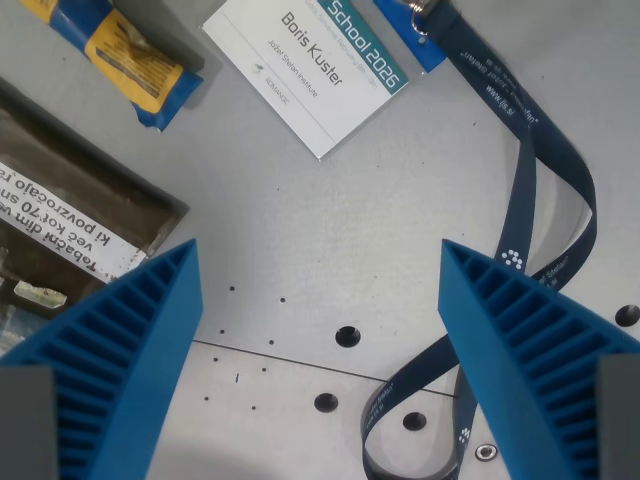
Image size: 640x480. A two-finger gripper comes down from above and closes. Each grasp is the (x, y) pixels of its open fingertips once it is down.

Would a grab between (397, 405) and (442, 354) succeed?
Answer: No

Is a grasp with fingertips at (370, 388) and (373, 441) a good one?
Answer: No

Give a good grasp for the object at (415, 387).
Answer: [[374, 370], [417, 412]]

